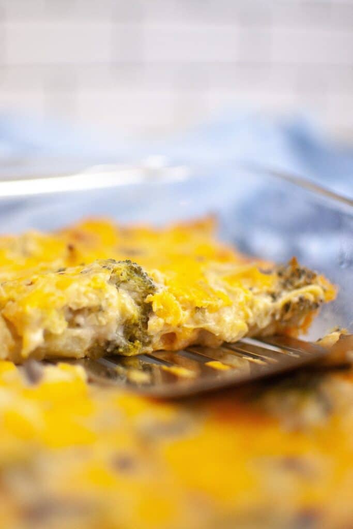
spatial distance the broccoli floret located at (139, 297) to the metal spatula located at (202, 366) (centimetres) = 3.6
the metal spatula range from camera (centimetres) = 33.1
depth reading for the broccoli floret located at (139, 297) (centimetres) = 34.8
object length the broccoli floret located at (139, 297) (centimetres) = 3.3
